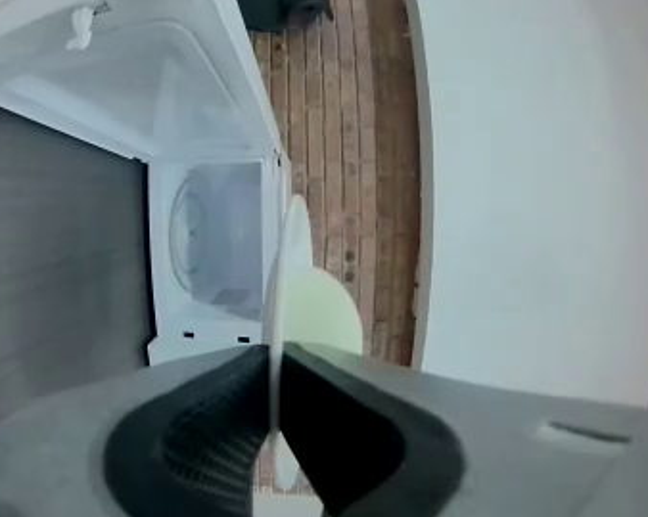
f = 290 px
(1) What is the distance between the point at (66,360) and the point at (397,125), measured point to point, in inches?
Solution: Roughly 40.4 in
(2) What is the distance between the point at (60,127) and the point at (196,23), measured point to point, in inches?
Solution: Roughly 9.7 in
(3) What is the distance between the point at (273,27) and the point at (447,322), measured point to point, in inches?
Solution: Roughly 40.6 in
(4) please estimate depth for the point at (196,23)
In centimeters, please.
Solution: Roughly 11.6 cm
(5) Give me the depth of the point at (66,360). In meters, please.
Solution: Roughly 0.276 m
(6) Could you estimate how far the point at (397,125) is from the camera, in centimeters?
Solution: Roughly 90.0 cm
